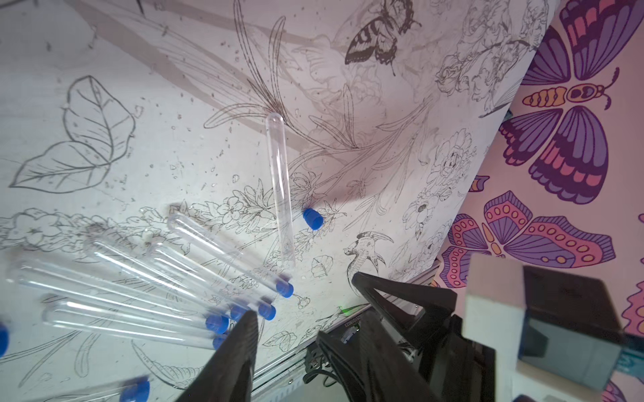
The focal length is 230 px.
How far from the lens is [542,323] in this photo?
8.4 centimetres

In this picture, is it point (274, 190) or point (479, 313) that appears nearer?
point (479, 313)

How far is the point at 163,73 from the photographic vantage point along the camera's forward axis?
12.7 centimetres

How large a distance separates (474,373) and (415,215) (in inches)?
10.58

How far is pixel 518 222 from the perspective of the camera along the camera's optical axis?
1.435ft

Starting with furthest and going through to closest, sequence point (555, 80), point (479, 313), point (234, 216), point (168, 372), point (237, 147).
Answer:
point (555, 80)
point (168, 372)
point (234, 216)
point (237, 147)
point (479, 313)

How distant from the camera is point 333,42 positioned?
0.174 m

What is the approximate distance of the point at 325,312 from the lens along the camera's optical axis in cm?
36.4

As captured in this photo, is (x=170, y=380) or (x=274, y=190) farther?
(x=170, y=380)

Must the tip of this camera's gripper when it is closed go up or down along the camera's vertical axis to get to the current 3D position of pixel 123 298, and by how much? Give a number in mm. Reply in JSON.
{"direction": "down", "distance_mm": 22}

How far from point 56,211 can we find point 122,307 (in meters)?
0.085

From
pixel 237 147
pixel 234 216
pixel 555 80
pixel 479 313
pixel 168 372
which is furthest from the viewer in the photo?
pixel 555 80

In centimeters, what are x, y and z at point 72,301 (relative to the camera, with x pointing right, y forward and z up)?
(-16.1, 15.2, -6.6)

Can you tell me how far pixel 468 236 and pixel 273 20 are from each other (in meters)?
0.568

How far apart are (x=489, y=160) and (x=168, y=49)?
55.7 centimetres

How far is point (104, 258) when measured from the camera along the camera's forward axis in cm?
15.1

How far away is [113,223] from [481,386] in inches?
9.84

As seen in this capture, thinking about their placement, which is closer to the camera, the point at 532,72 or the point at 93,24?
the point at 93,24

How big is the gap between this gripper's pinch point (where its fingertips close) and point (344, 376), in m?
0.100

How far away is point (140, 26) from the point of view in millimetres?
115

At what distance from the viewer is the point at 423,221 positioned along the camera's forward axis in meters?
0.416

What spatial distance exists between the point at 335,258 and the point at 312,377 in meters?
0.253

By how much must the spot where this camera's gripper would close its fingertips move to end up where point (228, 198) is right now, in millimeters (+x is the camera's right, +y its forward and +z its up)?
(-66, 87, 49)

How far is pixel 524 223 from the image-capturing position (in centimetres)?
43.1

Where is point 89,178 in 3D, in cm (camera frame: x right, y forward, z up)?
(-12.7, 12.9, 1.0)

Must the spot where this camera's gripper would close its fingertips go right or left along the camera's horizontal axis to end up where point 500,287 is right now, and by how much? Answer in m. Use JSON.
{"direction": "right", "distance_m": 0.080}

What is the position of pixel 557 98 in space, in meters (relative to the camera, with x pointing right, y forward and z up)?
(0.407, 0.372, 0.152)
